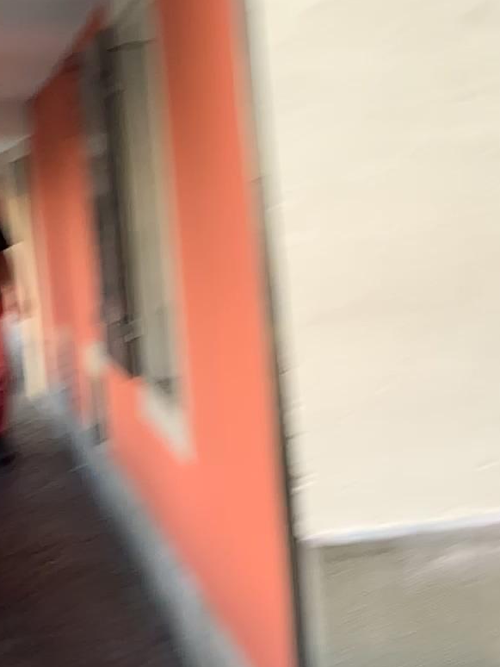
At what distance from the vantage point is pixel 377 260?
284cm

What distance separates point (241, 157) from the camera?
9.38 feet

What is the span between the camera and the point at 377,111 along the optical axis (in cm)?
283

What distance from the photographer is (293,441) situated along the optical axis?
2817mm

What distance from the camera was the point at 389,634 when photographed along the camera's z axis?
2862 millimetres

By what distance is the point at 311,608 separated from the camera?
9.26ft

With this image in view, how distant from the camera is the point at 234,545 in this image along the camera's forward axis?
326 cm

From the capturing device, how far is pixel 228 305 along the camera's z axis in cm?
305

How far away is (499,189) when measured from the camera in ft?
9.47
